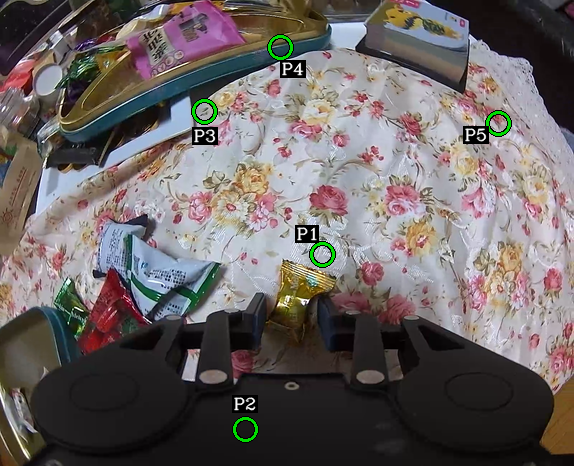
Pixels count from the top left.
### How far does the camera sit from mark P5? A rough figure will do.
19 cm

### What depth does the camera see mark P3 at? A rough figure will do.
21 cm

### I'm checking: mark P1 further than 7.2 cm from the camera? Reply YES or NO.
YES

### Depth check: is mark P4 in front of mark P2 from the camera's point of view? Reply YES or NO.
NO

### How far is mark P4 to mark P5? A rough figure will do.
22 cm

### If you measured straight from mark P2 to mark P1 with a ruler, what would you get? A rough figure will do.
13 cm

